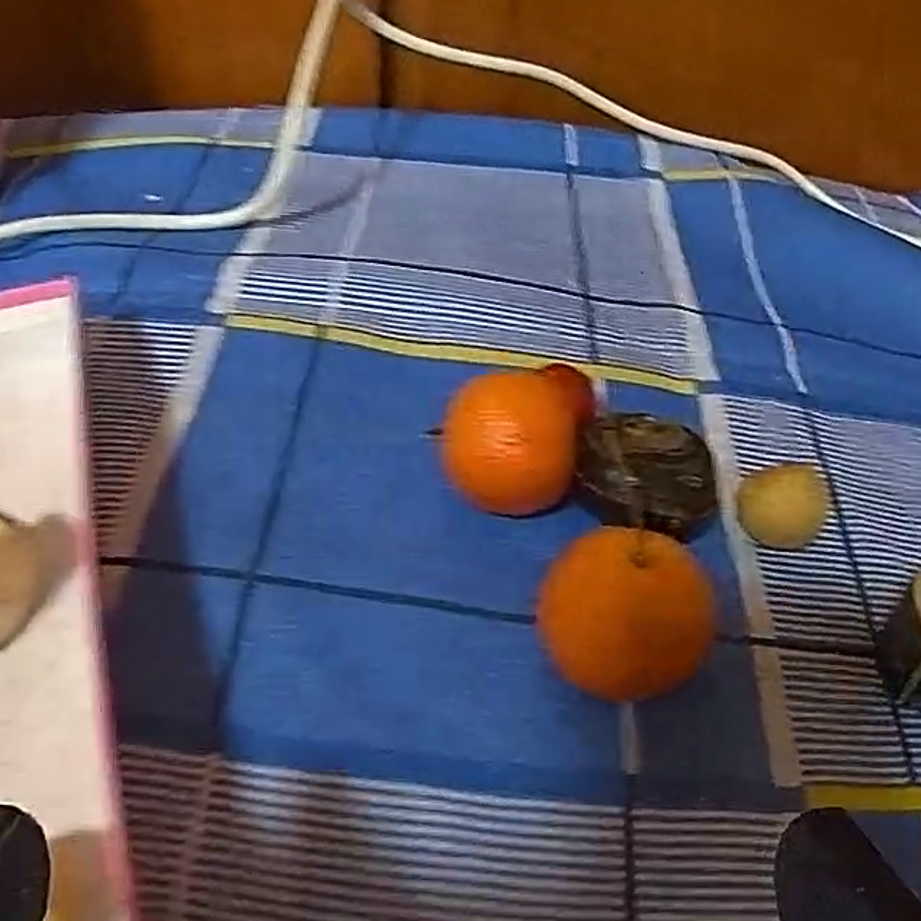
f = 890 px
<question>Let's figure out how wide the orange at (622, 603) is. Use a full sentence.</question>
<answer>The span of the orange at (622, 603) from edge to edge is 0.041 metres.</answer>
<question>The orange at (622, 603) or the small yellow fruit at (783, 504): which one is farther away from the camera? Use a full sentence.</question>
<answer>Comparing the orange at (622, 603) with the small yellow fruit at (783, 504), the object at greater depth is the small yellow fruit.</answer>
